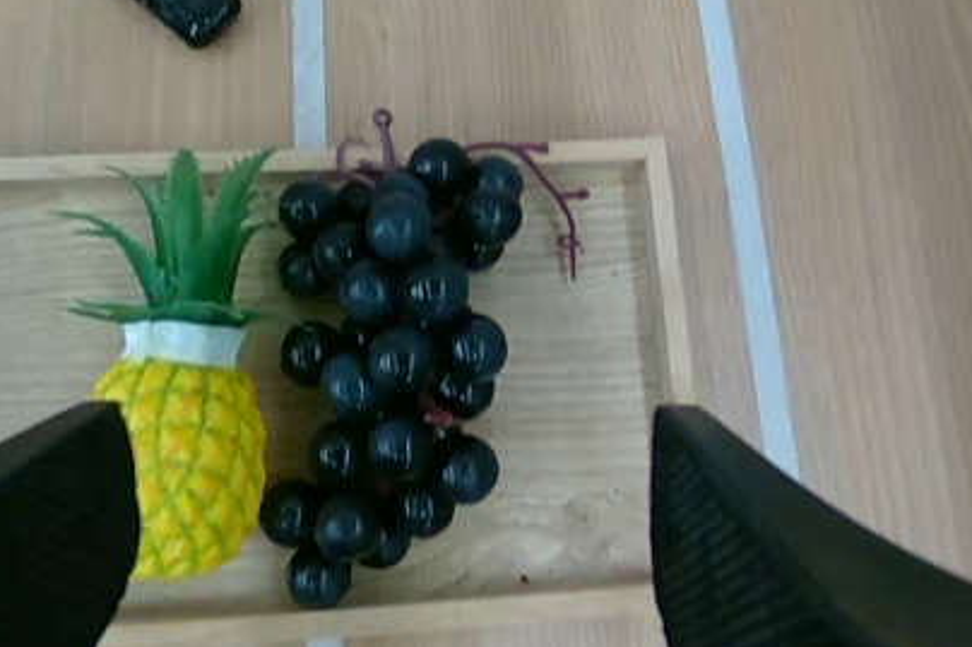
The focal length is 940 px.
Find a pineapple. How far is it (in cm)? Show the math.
Location: (179, 383)
Opposite edges: (166, 179), (166, 578)
Apparent size = 578 − 179 = 399 px
Real size ≈ 11.5 cm
Distance = focal length × real size / apparent size = 940 × 11.5 / 399 = 27.1 cm
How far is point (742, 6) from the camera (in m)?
0.384
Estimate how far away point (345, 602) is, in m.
0.303
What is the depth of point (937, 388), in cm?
34.8
